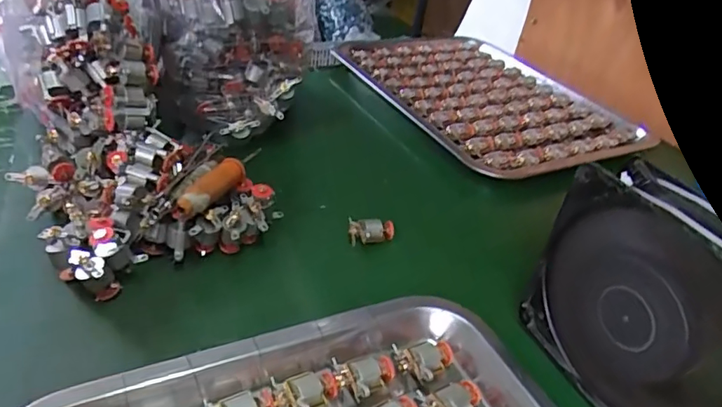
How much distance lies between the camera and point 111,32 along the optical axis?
360 millimetres

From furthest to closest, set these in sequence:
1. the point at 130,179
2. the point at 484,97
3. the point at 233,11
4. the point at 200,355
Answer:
the point at 484,97, the point at 233,11, the point at 130,179, the point at 200,355

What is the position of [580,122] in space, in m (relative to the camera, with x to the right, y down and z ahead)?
(0.249, -0.092, 0.599)

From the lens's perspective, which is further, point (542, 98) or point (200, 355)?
point (542, 98)

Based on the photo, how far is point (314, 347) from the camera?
30.3 cm

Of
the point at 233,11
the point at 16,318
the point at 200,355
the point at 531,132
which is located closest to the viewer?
the point at 200,355

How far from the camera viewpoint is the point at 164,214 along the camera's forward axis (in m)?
0.343

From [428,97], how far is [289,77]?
0.651 ft

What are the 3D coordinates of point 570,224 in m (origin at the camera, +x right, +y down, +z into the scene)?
(0.118, 0.012, 0.299)

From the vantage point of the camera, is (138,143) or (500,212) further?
(500,212)

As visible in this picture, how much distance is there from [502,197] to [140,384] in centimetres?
33.5

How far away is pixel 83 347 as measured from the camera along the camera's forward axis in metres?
0.295

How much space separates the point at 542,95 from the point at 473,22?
1.378 ft

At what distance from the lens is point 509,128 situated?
56.2cm

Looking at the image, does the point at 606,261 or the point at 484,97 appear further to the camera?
the point at 484,97

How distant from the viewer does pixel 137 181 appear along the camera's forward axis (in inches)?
13.55

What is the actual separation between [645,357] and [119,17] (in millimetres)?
390

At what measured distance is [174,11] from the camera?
43.3 cm

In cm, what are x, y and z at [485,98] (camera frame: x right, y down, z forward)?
(14.6, -12.3, 62.1)

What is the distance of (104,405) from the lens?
0.827 ft

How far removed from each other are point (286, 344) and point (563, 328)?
164 millimetres

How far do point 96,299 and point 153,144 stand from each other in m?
0.112

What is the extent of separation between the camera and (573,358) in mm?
307
